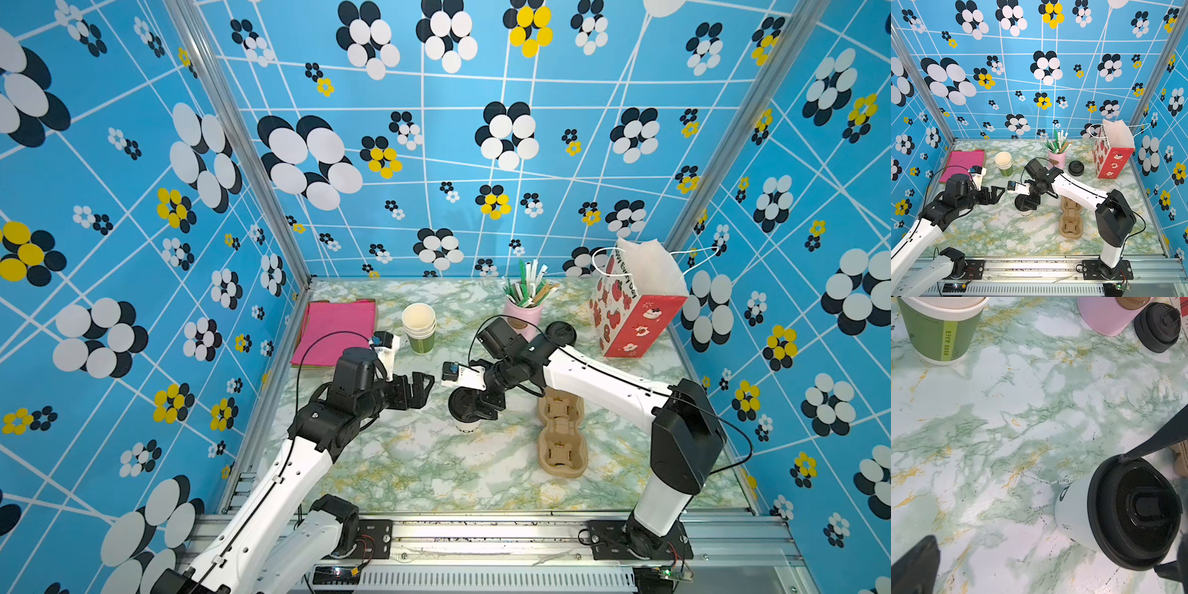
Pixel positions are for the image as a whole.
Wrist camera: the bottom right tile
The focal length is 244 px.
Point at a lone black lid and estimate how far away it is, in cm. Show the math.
Pixel: (1156, 326)
Edge pixels: (1142, 343), (1176, 309)
Size in the image = sqrt((1176 - 1142)^2 + (343 - 309)^2) = 48 px
Real size ≈ 9.5 cm
Depth = focal length * real size / size in the image = 244 * 9.5 / 48 = 48.3 cm
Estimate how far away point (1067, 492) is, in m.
0.270
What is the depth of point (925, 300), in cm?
19.5
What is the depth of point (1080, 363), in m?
0.396
